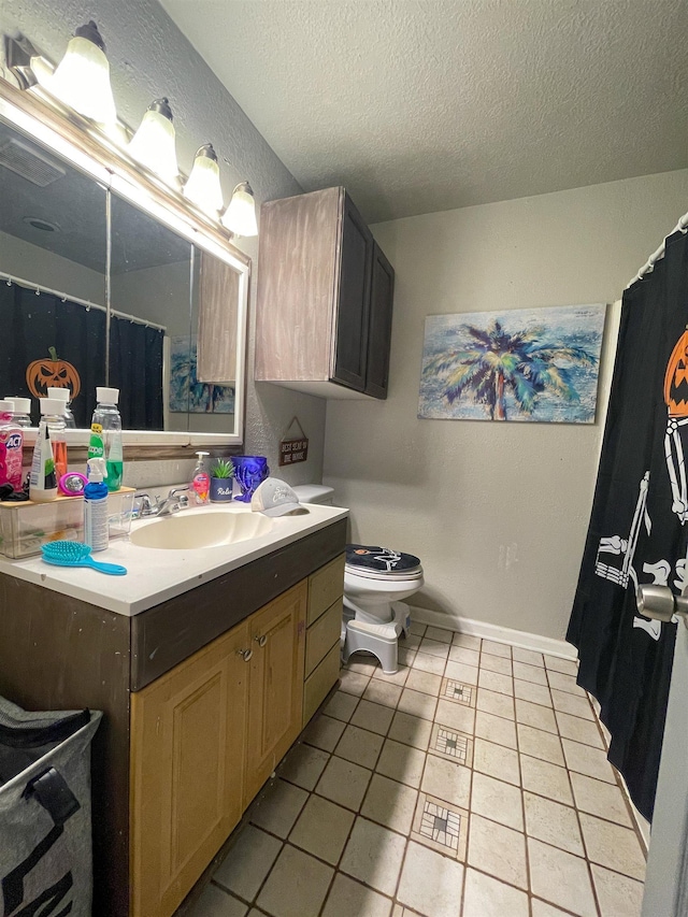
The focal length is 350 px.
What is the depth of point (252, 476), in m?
1.431
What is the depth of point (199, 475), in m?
1.277
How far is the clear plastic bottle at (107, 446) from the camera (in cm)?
93.8
